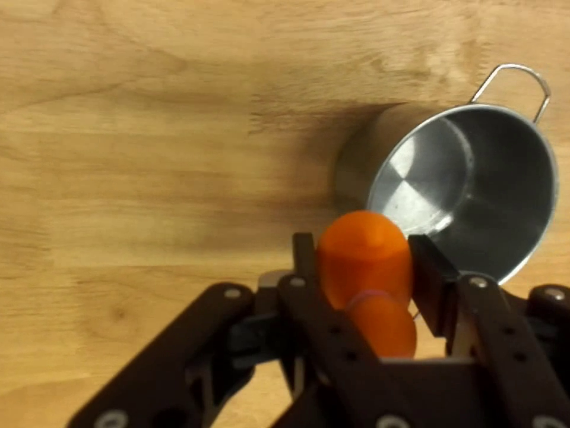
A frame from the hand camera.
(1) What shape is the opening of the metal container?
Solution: The opening of the metal container is round.
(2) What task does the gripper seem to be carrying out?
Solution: Moving an orange object to a metal cup
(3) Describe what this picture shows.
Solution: A dark gripper holds a rounded orange object beside a shiny metal cup with a wire handle on a light wooden surface.
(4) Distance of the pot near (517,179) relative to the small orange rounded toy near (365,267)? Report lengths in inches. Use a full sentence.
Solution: As the crow flies, the small orange rounded toy near (365,267) to the pot near (517,179) is 4.7 inches.
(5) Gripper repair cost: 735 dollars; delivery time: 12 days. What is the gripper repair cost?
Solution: The gripper repair cost is 735 dollars.
